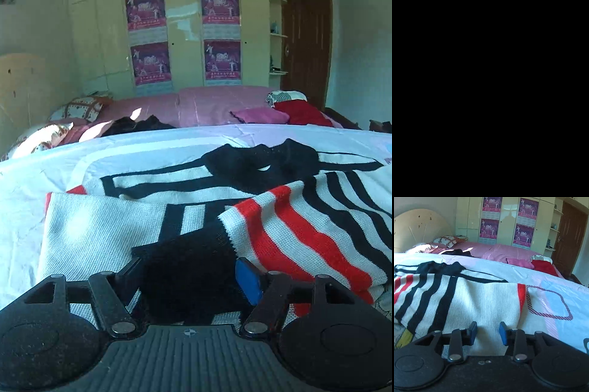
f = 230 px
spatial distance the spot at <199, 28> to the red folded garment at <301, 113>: 151.5 cm.
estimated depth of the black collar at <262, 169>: 25.6 cm.
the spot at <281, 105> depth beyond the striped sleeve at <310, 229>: 96.9 cm.
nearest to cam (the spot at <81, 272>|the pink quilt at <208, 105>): The spot at <81, 272>.
